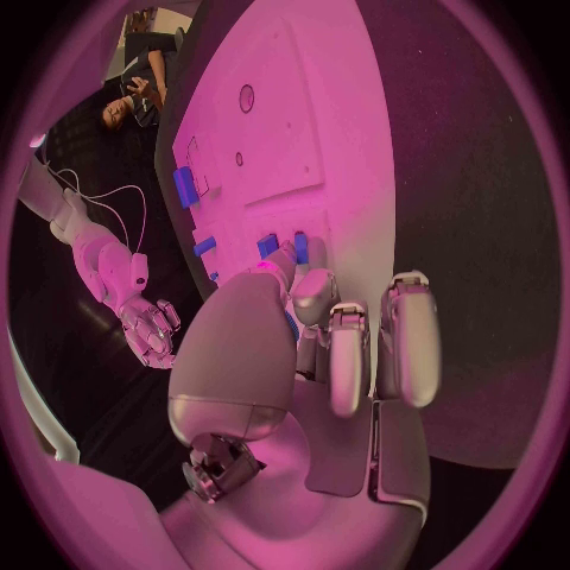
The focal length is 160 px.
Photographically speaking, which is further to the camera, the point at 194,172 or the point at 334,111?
the point at 194,172

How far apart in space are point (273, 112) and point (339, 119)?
56mm

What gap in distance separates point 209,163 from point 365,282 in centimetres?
22.4

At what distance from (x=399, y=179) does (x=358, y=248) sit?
0.055 m

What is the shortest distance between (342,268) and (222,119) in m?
0.188

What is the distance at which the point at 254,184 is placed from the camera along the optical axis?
0.154 m

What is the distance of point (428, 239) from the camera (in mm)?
85

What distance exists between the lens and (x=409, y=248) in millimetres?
97

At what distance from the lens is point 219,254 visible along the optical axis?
278 millimetres

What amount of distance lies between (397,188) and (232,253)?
0.791 ft

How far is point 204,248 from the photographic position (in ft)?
0.814

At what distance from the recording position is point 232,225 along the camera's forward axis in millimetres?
226

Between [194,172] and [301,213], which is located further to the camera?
[194,172]

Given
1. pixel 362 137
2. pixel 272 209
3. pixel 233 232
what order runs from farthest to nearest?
pixel 233 232 → pixel 272 209 → pixel 362 137

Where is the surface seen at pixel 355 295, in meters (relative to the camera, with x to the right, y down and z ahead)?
(0.064, 0.006, 0.144)

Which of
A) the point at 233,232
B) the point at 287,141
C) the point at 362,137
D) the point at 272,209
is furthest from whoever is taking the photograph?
the point at 233,232

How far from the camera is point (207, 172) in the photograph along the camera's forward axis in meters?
0.184

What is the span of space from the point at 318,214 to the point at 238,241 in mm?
148

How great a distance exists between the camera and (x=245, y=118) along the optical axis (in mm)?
121

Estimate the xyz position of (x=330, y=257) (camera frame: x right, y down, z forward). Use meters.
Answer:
(0.039, -0.021, 0.143)

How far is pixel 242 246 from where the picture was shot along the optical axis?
0.231m

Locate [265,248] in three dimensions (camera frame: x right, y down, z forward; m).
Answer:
(-0.023, -0.030, 0.160)
